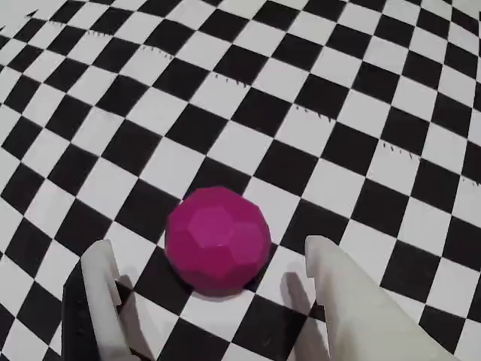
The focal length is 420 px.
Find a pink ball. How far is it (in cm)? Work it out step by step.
Pixel: (218, 236)
Endpoints: (181, 203), (253, 276)
Size in the image = sqrt((253 - 181)^2 + (276 - 203)^2) = 103 px
Real size ≈ 3.1 cm
Depth = focal length * real size / size in the image = 420 * 3.1 / 103 = 12.6 cm
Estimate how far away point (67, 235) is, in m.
0.143
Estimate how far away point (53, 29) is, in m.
0.193
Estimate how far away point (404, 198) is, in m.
0.156
